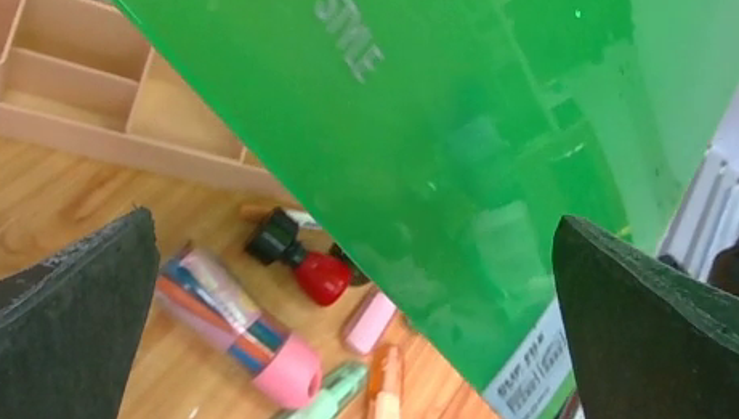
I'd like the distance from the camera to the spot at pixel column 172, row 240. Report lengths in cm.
About 48.7 centimeters.
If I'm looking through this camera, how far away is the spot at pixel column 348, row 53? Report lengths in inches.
About 5.6 inches.
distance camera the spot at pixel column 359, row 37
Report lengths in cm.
About 14.3 centimeters.
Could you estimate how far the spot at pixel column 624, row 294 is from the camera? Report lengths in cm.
About 11.3 centimeters.
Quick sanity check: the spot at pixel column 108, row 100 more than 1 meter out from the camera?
No.
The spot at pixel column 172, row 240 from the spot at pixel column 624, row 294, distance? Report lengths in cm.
About 41.5 centimeters.
